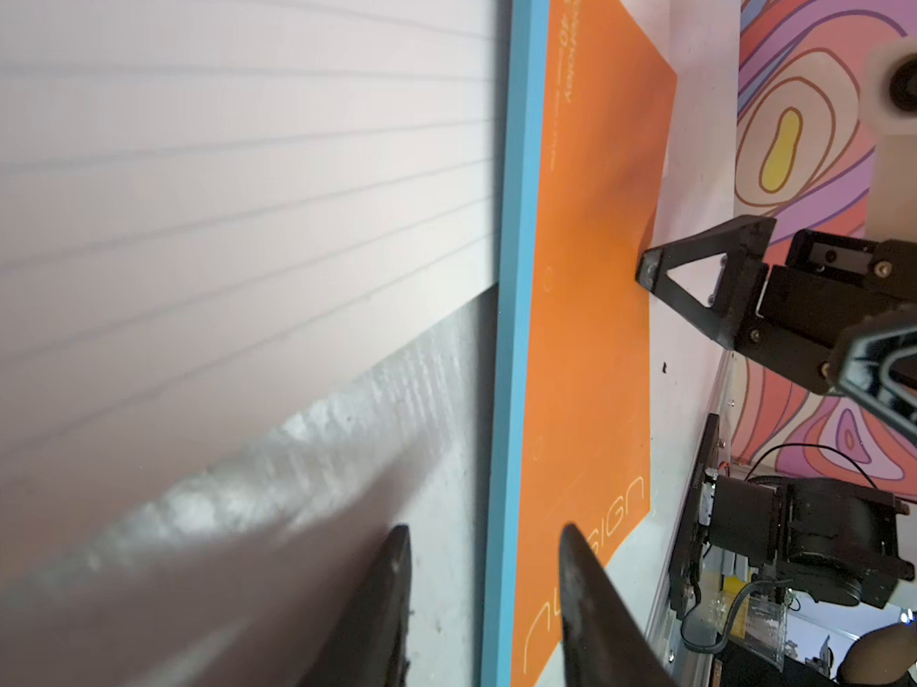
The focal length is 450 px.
**Question:** I need to point straight at the orange cover located at <612, 83>. How much left/right, how much up/down?
**Answer:** 1.8 inches right; 3.1 inches up

**Question:** Tell the distance of the fingers tips to the lined page located at <166, 105>.
**Answer:** ~3.6 inches

**Question:** how far away is the orange cover located at <612, 83> from the camera in this shot
**Answer:** ~6.2 inches

